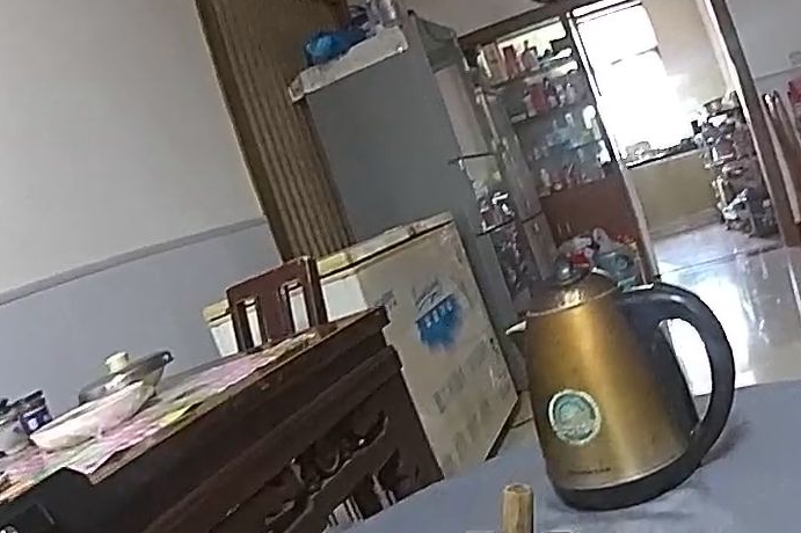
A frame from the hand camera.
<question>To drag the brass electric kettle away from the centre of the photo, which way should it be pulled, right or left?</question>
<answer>right</answer>
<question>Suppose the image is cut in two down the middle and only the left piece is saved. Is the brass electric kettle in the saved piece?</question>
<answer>no</answer>
